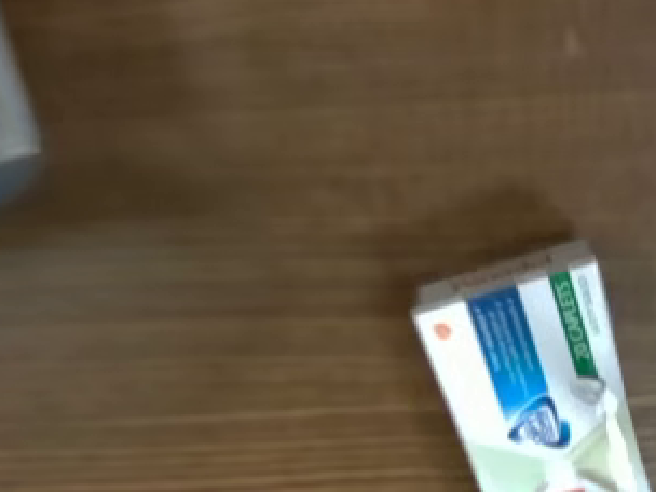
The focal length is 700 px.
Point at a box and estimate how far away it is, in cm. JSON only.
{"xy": [516, 333], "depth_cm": 19.0}
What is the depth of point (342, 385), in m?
0.23
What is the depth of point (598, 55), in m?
0.19
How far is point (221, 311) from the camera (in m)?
0.22
